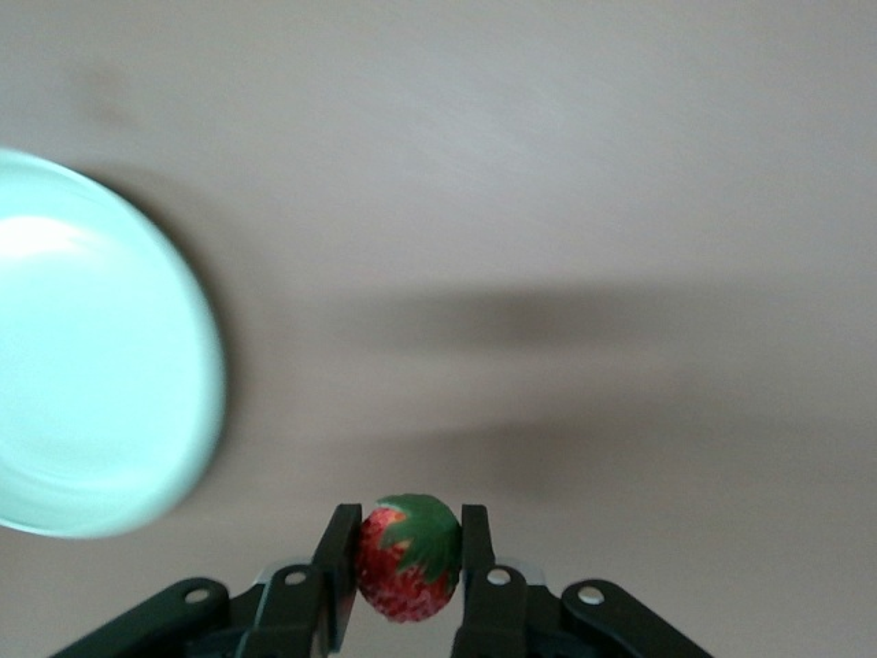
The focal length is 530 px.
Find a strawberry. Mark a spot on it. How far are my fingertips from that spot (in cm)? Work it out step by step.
Where the fingertips would meet: pixel (409, 535), depth ≈ 16.4 cm
Strawberry: pixel (407, 559), depth ≈ 13.6 cm
Forward = object depth − fingertip depth = 13.6 − 16.4 = -2.8 cm
Right of the fingertips ≈ 0.1 cm
Down from the fingertips ≈ -0.4 cm
Total distance = √(forward² + right² + down²) = √((-2.8)² + 0.1² + (-0.4)²) = 2.8 cm
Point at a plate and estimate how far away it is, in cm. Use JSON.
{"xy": [96, 363], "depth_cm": 28.1}
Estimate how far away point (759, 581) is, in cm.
26.7
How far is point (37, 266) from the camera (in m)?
0.274
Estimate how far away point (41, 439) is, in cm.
29.4
